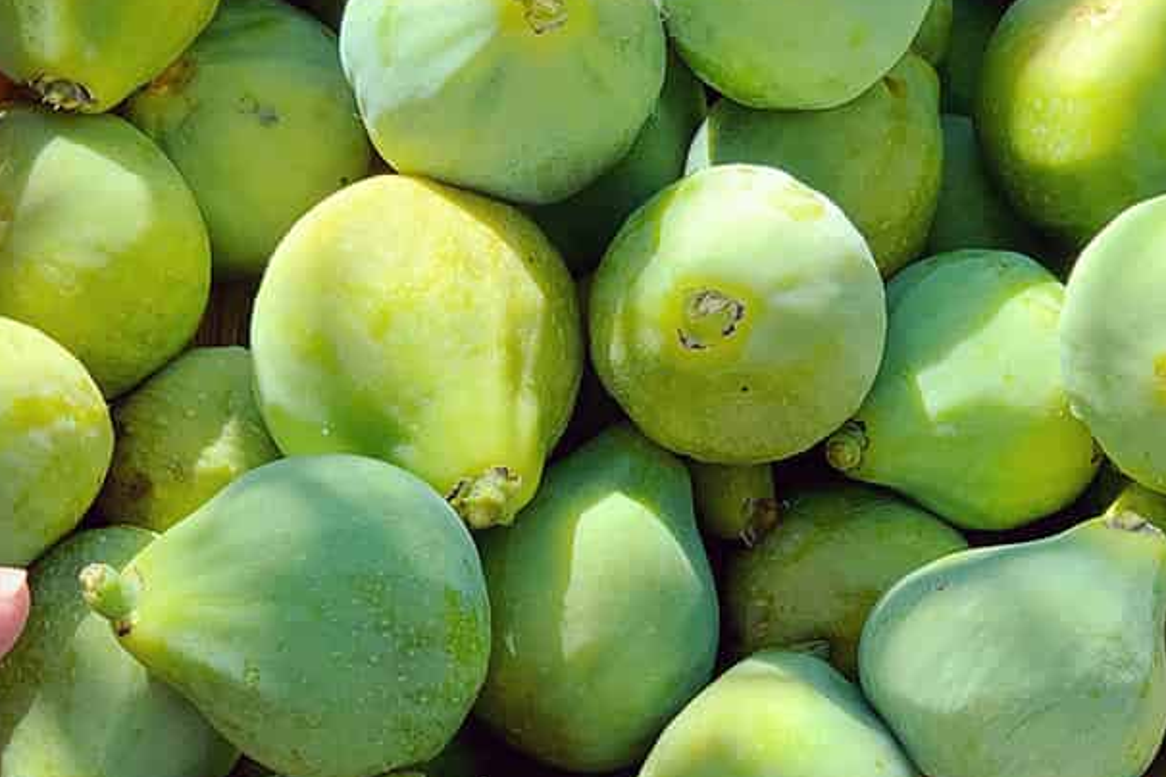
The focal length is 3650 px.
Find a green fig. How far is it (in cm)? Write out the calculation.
Location: (314, 618)
Edges: (83, 572), (489, 651)
Apparent span = √((489 − 83)² + (651 − 572)²) = 414 px
Physical span ≈ 5.5 cm
Distance = focal length × physical span ÷ apparent span = 3650 × 5.5 ÷ 414 = 48.5 cm
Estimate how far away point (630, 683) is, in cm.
50.3
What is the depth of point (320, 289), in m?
0.50
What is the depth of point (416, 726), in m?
0.49
